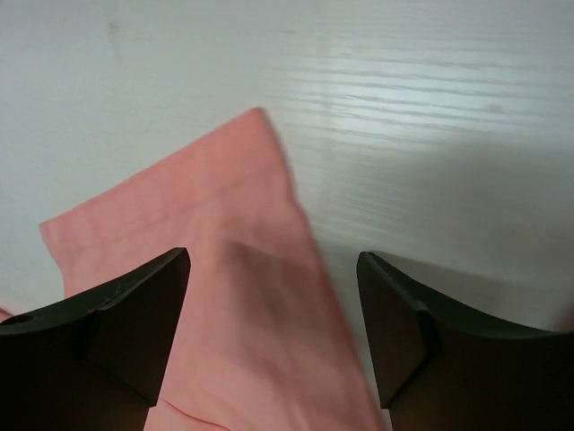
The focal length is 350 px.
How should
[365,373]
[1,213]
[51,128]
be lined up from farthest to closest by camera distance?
[1,213]
[51,128]
[365,373]

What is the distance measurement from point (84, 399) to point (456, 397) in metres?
0.076

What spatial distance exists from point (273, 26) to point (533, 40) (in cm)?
9.9

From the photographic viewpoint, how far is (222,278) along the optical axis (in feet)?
0.607

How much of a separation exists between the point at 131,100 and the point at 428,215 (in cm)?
16.3

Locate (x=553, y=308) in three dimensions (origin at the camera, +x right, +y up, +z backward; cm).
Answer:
(9.7, -3.2, -12.7)

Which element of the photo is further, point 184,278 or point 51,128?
point 51,128

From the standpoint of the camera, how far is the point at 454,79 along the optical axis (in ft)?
0.420

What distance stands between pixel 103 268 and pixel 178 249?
0.349 ft

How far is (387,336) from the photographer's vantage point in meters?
0.106

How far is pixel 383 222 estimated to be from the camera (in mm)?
147

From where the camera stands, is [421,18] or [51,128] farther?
[51,128]

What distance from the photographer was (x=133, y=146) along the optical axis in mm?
196

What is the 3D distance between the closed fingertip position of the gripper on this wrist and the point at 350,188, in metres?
0.045

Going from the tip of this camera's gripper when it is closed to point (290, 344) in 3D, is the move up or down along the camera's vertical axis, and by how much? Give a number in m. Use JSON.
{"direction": "down", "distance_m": 0.045}

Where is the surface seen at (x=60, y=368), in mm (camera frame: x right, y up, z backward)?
(-43, -28, -65)

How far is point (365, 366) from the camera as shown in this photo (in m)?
0.162

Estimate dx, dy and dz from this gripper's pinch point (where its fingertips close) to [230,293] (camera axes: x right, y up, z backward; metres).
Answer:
(-0.024, -0.021, -0.035)

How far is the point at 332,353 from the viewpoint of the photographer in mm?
166

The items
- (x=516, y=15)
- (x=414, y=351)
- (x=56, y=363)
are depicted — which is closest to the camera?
(x=56, y=363)

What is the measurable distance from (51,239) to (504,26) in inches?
10.86

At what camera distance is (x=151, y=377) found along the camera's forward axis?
10.9 cm

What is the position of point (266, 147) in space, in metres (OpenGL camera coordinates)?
(-0.009, 0.034, -0.163)

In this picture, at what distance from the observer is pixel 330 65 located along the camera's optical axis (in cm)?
14.5

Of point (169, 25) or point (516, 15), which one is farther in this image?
point (169, 25)

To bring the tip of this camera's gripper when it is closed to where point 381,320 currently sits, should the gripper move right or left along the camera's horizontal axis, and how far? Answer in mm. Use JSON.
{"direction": "right", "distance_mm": 36}

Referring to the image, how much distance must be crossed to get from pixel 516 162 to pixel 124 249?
0.203 meters
